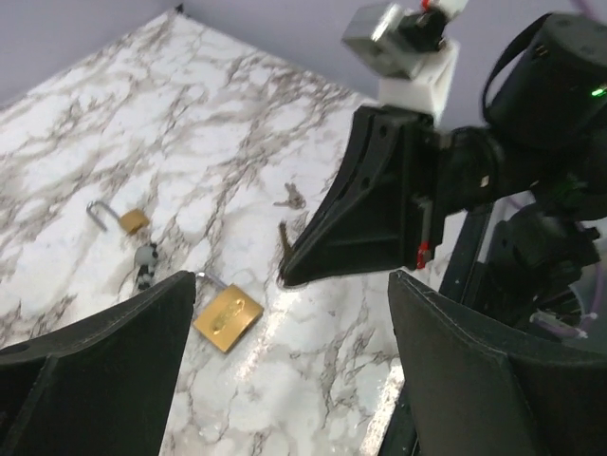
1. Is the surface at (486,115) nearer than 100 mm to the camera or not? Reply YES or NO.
NO
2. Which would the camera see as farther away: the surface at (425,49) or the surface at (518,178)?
the surface at (518,178)
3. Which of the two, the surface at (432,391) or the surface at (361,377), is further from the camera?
the surface at (361,377)
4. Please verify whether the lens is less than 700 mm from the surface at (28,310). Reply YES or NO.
YES
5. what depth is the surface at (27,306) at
about 412 mm
